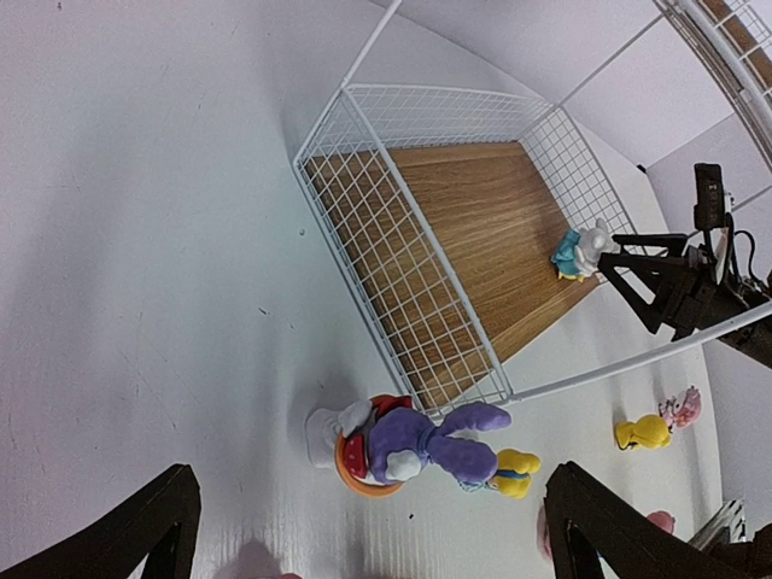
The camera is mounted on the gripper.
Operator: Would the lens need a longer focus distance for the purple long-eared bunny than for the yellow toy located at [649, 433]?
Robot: no
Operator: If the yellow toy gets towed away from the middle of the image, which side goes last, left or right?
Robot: left
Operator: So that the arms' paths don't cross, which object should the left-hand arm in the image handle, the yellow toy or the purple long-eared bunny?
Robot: the purple long-eared bunny
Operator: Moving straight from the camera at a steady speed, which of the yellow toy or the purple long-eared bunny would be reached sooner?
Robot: the purple long-eared bunny
